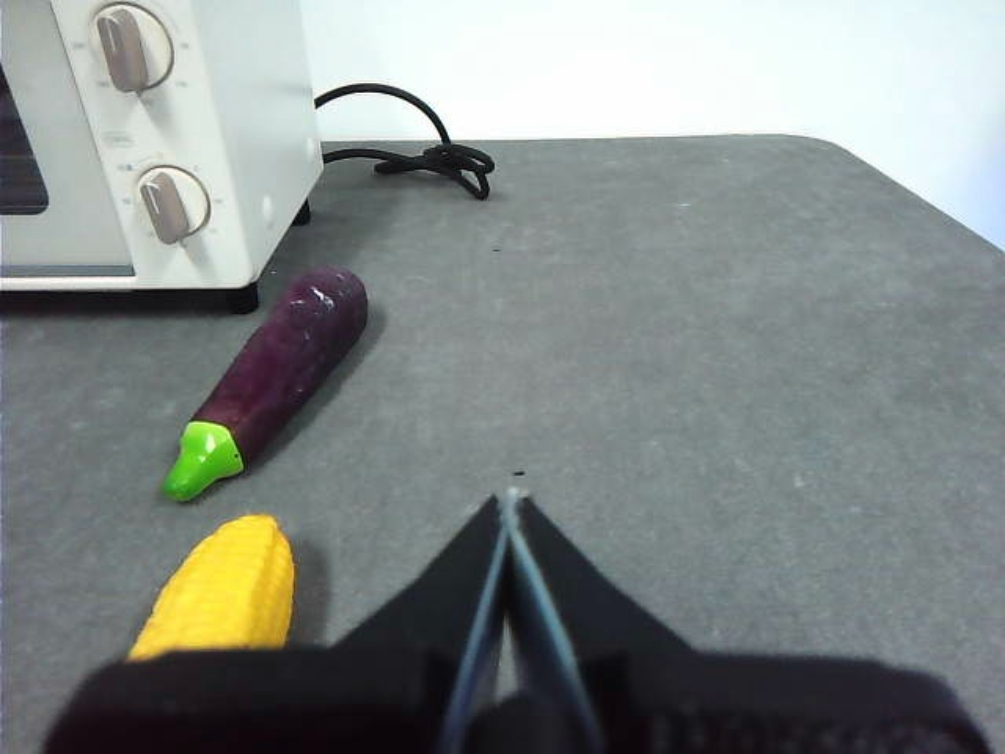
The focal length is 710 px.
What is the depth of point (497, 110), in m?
0.74
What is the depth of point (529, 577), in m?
0.10
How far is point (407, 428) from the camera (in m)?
0.34
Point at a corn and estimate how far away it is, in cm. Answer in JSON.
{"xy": [228, 597], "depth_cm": 20.8}
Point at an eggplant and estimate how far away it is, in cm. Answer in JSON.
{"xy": [316, 322], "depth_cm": 35.6}
